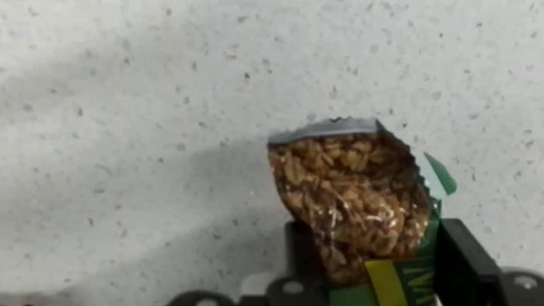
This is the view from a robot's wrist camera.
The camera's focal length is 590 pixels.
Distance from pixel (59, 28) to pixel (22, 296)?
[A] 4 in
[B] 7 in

A

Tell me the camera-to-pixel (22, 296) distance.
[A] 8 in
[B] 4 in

A

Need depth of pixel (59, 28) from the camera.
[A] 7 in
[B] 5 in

A

